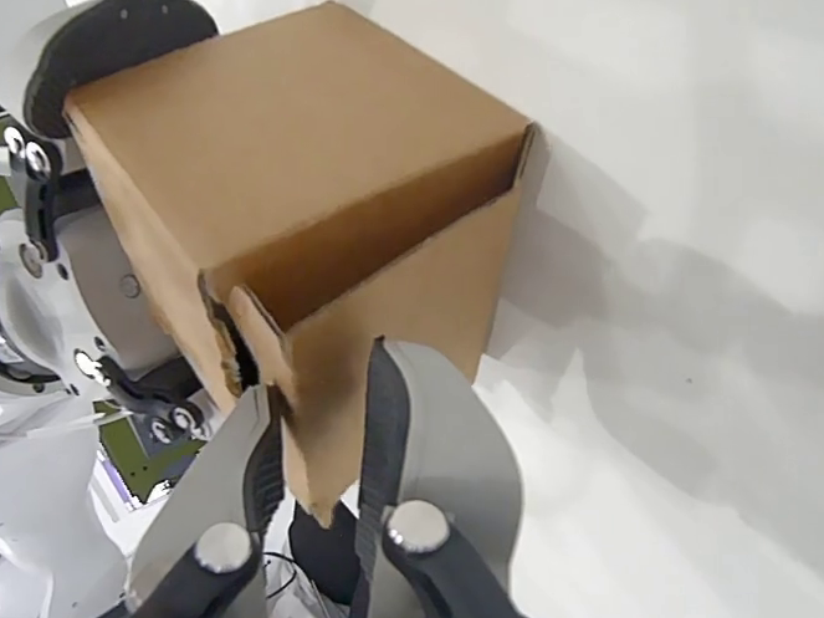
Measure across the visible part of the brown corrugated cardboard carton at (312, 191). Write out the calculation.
True size ≈ 11.8 cm
Endpoints: (189, 48), (469, 375)
Size in pixels = √((469 - 189)² + (375 - 48)²) = 430 px
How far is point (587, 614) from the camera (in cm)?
21.8
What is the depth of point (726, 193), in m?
0.099
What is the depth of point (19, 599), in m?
0.490
